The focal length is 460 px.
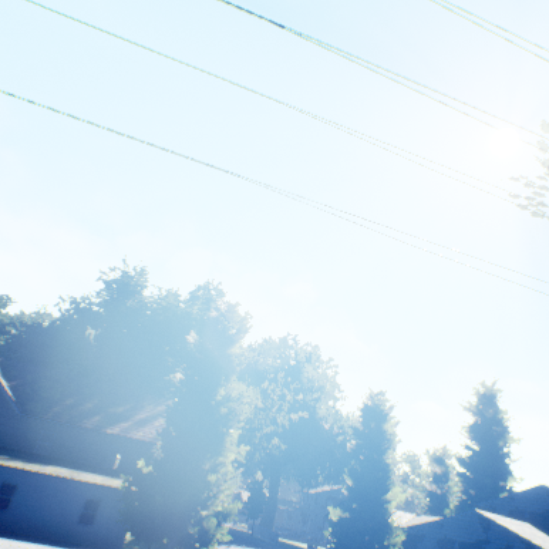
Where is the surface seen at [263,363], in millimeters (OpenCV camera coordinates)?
(-1589, 15056, 74338)

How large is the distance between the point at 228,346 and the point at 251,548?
2839 centimetres

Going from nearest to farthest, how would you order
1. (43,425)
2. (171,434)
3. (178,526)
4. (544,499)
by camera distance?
(178,526), (171,434), (43,425), (544,499)

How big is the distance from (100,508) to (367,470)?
71.3ft

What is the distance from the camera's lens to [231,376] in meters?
29.5

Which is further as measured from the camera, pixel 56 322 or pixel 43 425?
pixel 56 322

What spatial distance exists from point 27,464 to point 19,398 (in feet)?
24.1

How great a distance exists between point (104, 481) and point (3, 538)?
6.31 metres

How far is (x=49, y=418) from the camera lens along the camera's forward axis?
34.6 meters

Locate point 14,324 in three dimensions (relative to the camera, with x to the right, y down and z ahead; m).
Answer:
(-28.97, 6.03, 52.77)

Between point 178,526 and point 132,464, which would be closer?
point 178,526

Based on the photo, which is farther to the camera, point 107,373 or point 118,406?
point 107,373

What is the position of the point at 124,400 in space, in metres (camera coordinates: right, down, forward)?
(-12.90, 11.17, 39.86)

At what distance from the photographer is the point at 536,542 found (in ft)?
91.3

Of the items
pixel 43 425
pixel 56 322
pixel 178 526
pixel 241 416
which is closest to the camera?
pixel 178 526

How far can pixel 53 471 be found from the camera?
29.7 metres

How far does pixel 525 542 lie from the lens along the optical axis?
1123 inches

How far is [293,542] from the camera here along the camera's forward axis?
6757 centimetres

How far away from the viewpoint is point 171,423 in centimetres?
2748

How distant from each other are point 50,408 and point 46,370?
585 centimetres

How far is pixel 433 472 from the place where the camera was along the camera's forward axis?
67.6 m

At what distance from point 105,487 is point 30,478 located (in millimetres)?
4487

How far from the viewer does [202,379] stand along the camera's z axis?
1145 inches
